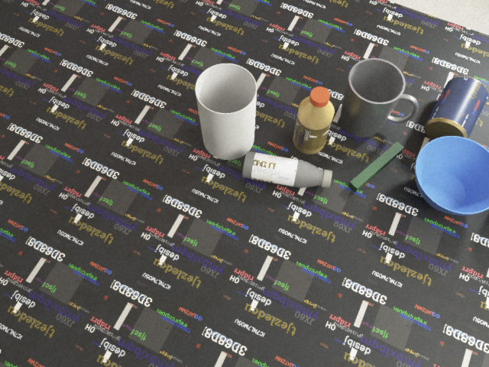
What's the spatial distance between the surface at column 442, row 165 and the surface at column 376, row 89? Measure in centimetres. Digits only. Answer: 17.7
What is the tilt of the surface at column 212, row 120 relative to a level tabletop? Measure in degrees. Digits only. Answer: 90
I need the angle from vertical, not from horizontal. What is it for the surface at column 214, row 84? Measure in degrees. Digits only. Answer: 0
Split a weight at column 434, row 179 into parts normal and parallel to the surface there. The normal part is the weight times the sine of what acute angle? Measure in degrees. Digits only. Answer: 90
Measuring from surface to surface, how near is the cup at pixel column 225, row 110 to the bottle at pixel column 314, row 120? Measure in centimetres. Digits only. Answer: 7.0
